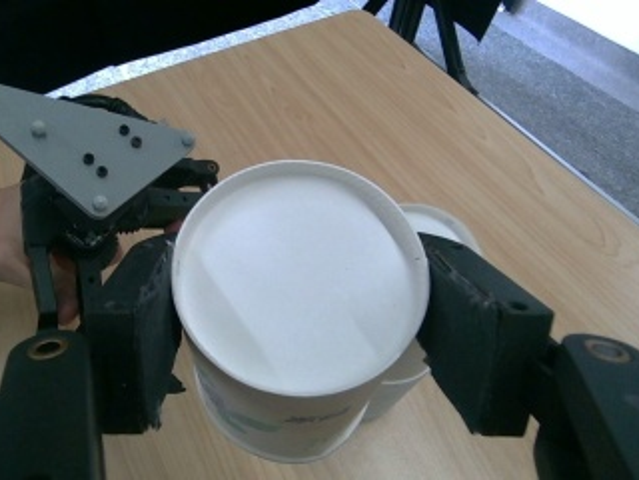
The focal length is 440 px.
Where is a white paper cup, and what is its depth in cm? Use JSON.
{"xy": [300, 265], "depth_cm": 8.9}
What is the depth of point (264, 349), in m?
0.080
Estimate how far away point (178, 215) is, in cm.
25.6
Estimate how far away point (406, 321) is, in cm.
8.2
